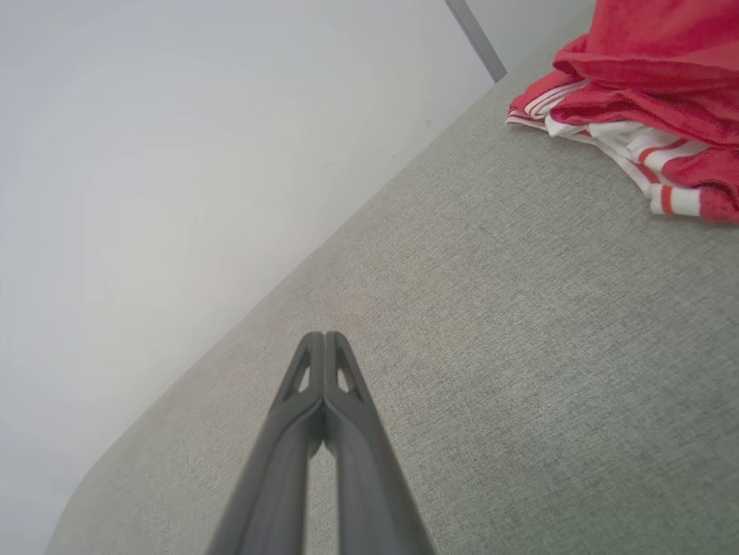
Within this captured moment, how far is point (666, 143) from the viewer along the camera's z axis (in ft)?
0.605

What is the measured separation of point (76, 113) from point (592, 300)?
1.677 feet

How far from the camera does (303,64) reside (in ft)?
1.485

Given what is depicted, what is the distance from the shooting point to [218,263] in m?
0.517

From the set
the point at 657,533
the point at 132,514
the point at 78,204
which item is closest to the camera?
the point at 657,533

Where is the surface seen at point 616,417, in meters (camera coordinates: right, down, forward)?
(0.089, 0.051, 0.149)

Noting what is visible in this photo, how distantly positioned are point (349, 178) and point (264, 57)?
0.598 ft

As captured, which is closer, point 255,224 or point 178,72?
point 178,72

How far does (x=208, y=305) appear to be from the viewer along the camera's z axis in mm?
538

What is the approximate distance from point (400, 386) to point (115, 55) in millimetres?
451

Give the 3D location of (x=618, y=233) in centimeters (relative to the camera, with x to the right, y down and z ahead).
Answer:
(11.3, -2.0, 18.9)

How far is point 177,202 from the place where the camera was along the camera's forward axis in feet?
1.529

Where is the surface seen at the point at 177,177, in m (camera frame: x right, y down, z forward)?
(-0.242, -0.126, 0.455)

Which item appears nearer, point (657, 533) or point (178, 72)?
point (657, 533)

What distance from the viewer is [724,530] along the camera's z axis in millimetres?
115

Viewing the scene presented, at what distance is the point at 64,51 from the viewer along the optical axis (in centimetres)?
35.3

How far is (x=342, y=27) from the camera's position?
1.482 feet

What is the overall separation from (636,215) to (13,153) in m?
0.564

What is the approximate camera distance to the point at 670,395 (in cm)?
14.2

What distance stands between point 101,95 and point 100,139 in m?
0.048

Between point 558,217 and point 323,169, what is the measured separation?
0.356 m

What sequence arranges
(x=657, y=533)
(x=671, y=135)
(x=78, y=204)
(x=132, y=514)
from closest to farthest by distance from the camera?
(x=657, y=533) → (x=671, y=135) → (x=132, y=514) → (x=78, y=204)

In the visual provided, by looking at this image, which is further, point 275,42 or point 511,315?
point 275,42
